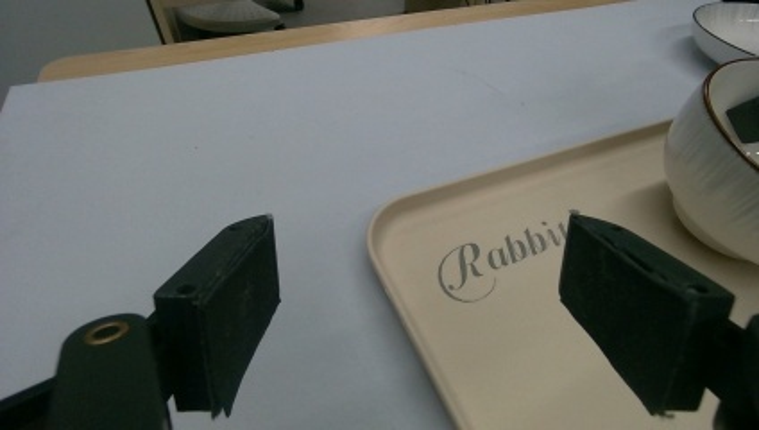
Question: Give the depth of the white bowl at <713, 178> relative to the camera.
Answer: 6.8 inches

